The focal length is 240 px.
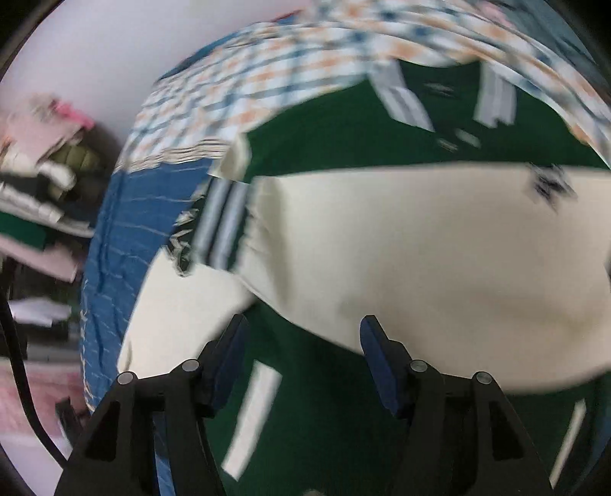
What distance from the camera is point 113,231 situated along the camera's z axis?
45.2 centimetres

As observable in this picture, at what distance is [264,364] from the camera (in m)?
0.201

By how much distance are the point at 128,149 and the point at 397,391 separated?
921 millimetres

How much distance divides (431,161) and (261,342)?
239mm

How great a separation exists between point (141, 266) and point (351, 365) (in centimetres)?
40.9

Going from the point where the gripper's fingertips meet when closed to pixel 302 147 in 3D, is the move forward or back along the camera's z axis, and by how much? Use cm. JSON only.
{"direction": "forward", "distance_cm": 13.0}

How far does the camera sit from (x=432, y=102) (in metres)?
0.205

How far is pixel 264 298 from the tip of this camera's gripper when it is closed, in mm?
87

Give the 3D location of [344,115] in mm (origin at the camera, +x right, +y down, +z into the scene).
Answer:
(49, -175, 250)

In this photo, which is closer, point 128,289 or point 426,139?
point 426,139

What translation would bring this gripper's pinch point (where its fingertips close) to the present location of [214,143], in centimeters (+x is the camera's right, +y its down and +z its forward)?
(-16.9, -24.9, 25.0)

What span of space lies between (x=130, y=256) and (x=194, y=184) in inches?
8.46

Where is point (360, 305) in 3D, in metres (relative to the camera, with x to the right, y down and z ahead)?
(0.045, 0.039, 0.183)

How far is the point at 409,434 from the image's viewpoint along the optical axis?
0.143ft

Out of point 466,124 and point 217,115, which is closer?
point 466,124

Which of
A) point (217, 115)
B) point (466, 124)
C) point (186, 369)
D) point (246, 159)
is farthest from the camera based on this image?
point (217, 115)

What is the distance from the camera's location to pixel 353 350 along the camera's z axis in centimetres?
17.6

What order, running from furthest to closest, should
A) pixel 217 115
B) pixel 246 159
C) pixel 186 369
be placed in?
pixel 217 115 → pixel 246 159 → pixel 186 369

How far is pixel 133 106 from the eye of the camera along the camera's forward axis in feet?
2.786

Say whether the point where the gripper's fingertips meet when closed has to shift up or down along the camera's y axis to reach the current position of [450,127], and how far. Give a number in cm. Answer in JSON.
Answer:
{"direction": "up", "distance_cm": 17.8}

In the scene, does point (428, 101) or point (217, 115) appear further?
point (217, 115)

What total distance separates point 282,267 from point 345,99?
23.6 cm

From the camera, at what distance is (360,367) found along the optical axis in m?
0.170

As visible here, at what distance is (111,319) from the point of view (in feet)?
1.236

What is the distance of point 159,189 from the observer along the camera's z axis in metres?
0.411

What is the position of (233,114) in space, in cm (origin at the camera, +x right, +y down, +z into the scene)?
(-13.9, -27.9, 38.4)

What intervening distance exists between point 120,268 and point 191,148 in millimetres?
305
